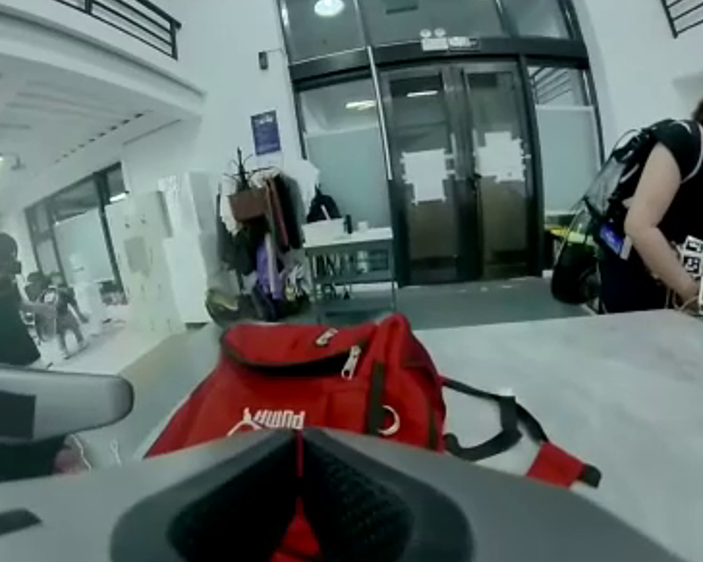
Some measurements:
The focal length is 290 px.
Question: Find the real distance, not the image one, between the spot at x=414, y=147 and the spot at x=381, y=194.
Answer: About 0.62 meters apart.

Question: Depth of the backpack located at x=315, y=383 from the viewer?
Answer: 0.33 meters.

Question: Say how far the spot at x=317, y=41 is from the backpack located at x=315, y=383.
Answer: About 3.75 meters.

